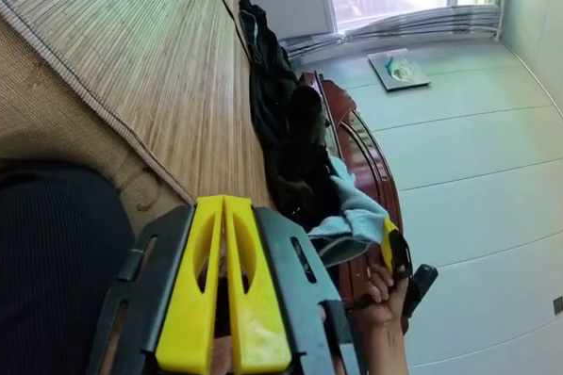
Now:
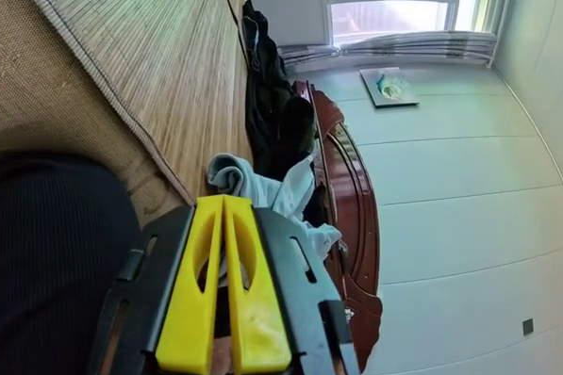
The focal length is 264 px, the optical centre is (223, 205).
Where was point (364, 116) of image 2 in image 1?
[376, 101]
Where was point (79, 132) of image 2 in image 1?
[56, 132]
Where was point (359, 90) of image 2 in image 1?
[369, 76]
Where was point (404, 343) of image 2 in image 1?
[434, 332]
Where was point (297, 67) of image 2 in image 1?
[304, 58]
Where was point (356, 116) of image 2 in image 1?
[368, 102]
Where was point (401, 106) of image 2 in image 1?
[412, 88]
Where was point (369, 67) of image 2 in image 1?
[376, 51]
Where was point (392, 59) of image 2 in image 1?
[399, 41]
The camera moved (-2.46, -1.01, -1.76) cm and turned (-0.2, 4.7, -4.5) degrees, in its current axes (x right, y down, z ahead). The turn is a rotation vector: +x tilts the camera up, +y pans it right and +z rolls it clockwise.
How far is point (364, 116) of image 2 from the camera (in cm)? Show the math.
Same point in image 1: (376, 101)
Lens distortion: too large to triangulate
Estimated depth ≈ 197.2 cm
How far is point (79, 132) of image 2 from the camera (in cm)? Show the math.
Same point in image 1: (56, 132)
Lens distortion: too large to triangulate
Estimated depth ≈ 17.5 cm
